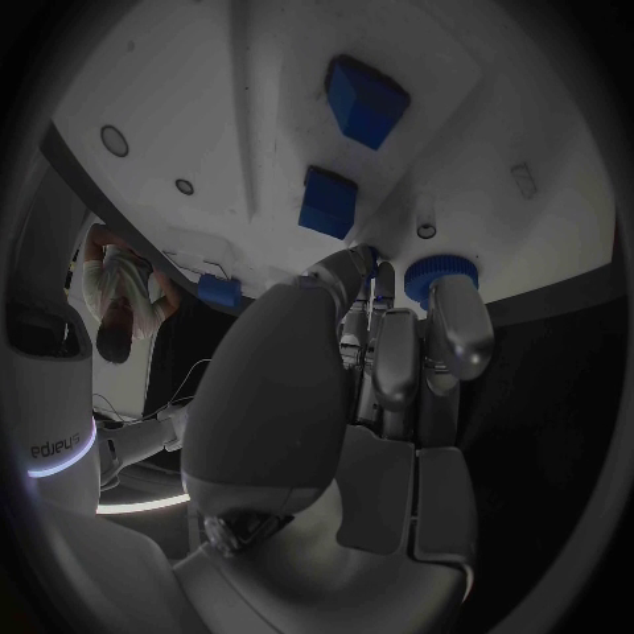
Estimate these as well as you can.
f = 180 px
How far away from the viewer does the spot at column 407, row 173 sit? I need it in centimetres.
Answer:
~6.6cm
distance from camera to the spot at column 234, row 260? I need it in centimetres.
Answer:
~18.8cm
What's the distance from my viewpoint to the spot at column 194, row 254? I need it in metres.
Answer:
~0.142m
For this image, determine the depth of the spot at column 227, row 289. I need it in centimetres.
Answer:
~24.0cm
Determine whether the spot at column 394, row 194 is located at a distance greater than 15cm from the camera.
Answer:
Nope
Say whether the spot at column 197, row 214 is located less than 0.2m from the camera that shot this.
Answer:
Yep
